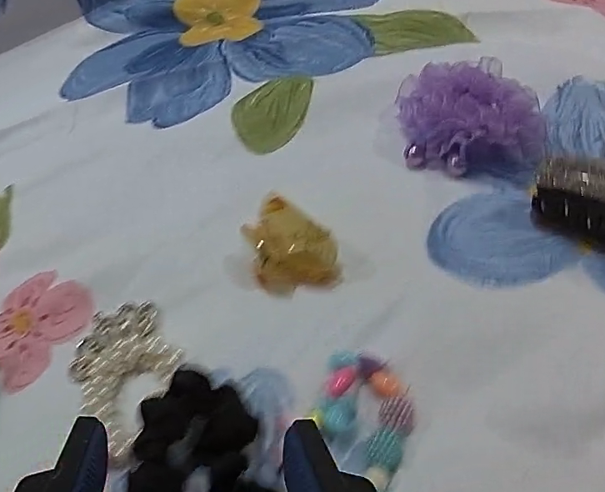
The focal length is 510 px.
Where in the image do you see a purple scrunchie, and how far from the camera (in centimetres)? <470, 119>, 24 centimeters
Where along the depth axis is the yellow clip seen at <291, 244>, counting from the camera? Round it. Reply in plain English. Along the camera's viewing axis, the yellow clip seen at <291, 244> is 22 centimeters out.
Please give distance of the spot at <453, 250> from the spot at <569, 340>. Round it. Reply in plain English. The vector from the spot at <453, 250> to the spot at <569, 340> has a length of 7 centimeters.
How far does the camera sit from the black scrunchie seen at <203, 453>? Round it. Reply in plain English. The estimated depth of the black scrunchie seen at <203, 453> from the camera is 16 centimeters.
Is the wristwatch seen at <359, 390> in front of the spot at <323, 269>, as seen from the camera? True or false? I'd need a view that shows the wristwatch, and this one doesn't.
